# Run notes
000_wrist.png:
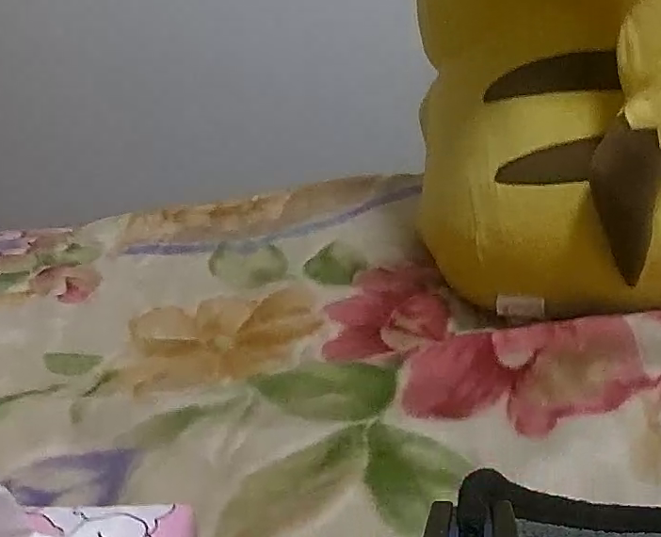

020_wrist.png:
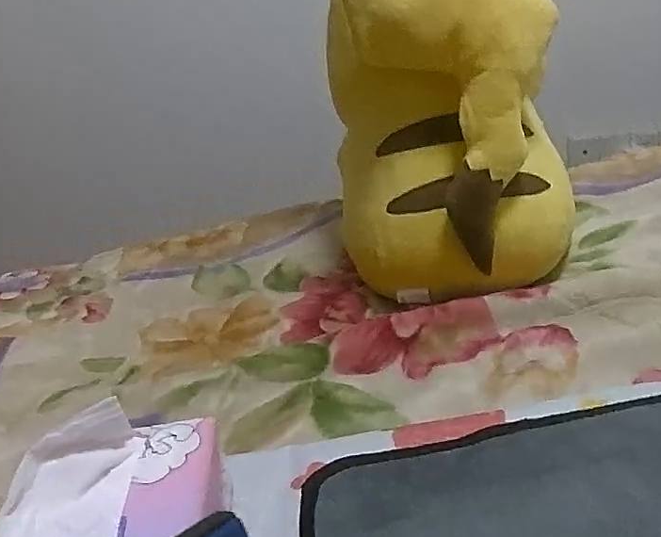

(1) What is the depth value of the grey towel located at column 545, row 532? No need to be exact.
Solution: 33cm
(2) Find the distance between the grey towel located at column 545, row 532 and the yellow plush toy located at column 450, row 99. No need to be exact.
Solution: 41cm
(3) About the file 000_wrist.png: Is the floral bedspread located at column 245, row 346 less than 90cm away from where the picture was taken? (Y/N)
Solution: Y
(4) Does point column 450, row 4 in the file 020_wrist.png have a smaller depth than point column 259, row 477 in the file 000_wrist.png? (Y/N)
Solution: N
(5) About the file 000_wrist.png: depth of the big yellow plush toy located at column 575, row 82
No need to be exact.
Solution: 41cm
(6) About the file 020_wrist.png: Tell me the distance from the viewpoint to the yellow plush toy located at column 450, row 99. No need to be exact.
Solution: 62cm
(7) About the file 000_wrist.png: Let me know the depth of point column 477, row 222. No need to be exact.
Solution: 44cm
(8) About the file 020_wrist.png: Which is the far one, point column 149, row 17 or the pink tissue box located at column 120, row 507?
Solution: Point column 149, row 17
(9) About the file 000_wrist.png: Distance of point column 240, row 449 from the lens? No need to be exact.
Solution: 36cm
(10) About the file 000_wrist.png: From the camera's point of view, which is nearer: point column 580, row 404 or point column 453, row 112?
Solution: Point column 580, row 404
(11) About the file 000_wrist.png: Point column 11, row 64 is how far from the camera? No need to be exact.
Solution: 140cm
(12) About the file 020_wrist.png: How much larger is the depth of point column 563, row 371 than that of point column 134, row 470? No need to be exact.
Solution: 16cm
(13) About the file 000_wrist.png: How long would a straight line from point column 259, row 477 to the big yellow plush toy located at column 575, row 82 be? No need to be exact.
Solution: 30cm
